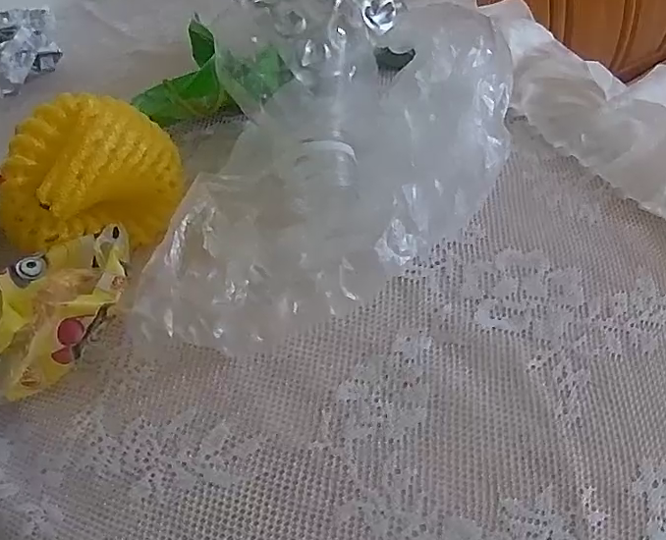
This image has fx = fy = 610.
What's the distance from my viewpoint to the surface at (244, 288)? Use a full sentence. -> The z-distance from the camera to the surface at (244, 288) is 0.231 meters.
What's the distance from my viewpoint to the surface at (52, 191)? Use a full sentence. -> The z-distance from the camera to the surface at (52, 191) is 0.217 meters.
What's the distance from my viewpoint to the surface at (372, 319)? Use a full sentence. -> The z-distance from the camera to the surface at (372, 319) is 0.227 meters.
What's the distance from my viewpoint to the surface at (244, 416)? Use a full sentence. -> The z-distance from the camera to the surface at (244, 416) is 0.205 meters.
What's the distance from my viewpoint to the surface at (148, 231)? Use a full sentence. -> The z-distance from the camera to the surface at (148, 231) is 0.247 meters.
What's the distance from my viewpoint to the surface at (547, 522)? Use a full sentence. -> The z-distance from the camera to the surface at (547, 522) is 0.172 meters.
